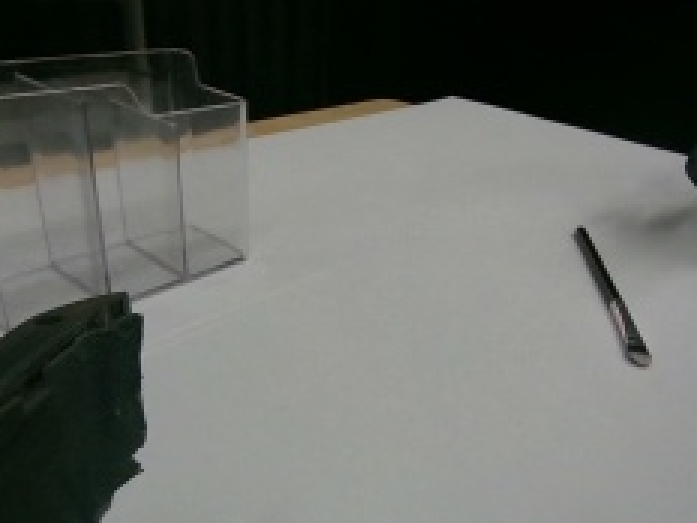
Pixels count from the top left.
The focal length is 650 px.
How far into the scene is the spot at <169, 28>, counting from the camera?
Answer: The camera's distance to the spot at <169, 28> comes out to 91.5 inches.
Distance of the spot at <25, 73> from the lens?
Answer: The spot at <25, 73> sits 12.3 inches from the camera.
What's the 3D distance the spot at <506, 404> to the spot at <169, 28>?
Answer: Going straight from the spot at <506, 404> to the spot at <169, 28> covers 91.7 inches.
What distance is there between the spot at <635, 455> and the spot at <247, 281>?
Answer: The distance separating the spot at <635, 455> and the spot at <247, 281> is roughly 8.1 inches.
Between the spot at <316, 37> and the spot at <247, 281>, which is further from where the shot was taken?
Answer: From the camera's viewpoint, the farther of the spot at <247, 281> and the spot at <316, 37> is the spot at <316, 37>.
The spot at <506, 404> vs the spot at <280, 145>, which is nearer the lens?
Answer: Between the spot at <506, 404> and the spot at <280, 145>, the one more in the foreground is the spot at <506, 404>.
